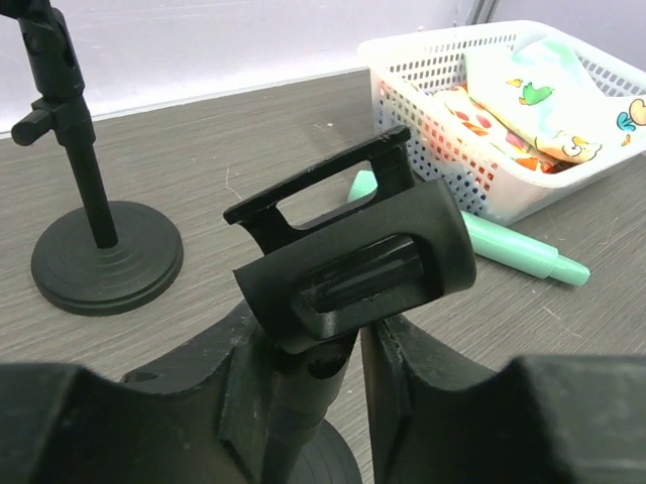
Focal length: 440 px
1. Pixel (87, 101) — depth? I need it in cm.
about 50 cm
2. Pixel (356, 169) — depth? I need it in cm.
about 49 cm
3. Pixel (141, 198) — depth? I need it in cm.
about 41 cm
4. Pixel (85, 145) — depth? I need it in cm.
about 27 cm
